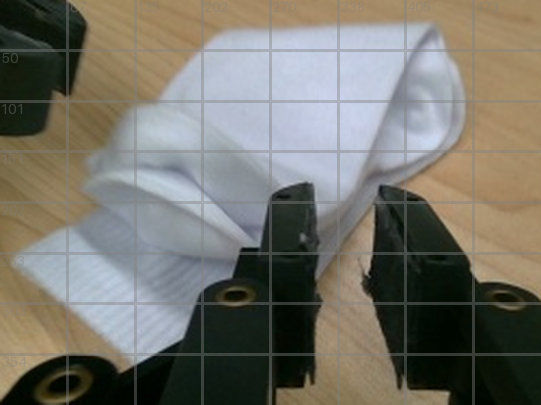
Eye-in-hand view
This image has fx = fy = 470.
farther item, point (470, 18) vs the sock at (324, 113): Point (470, 18)
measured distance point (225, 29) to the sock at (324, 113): 9.5 cm
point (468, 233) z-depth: 15.5 cm
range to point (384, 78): 16.0 cm
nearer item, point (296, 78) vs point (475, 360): Point (475, 360)
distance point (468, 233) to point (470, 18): 12.2 cm
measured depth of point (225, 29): 22.8 cm
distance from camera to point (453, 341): 7.0 cm
